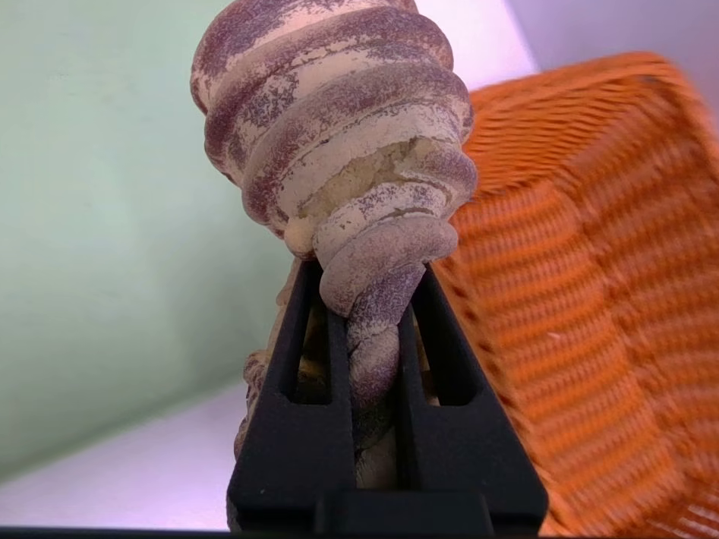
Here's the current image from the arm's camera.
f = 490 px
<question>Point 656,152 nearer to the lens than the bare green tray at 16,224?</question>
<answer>No</answer>
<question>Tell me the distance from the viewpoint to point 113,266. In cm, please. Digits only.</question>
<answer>23.9</answer>
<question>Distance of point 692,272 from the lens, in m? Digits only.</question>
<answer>0.302</answer>
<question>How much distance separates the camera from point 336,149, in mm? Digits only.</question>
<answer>92</answer>
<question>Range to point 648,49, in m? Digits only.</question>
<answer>0.296</answer>
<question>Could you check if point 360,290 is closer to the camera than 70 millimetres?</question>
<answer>No</answer>
